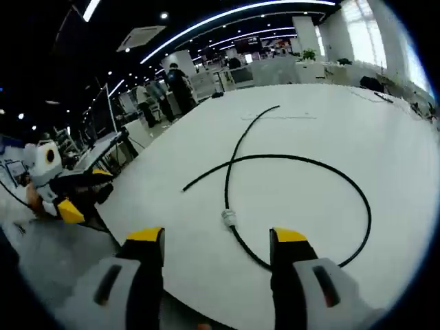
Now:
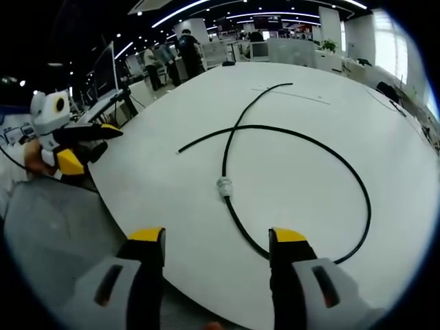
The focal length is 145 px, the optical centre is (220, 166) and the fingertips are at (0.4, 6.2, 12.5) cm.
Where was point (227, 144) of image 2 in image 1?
[226, 178]
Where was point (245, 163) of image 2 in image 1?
[246, 194]
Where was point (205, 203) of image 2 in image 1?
[212, 234]
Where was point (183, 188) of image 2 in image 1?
[189, 222]
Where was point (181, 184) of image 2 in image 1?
[188, 219]
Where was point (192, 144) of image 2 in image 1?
[194, 181]
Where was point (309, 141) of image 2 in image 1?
[305, 161]
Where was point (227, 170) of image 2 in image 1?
[229, 202]
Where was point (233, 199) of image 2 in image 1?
[238, 227]
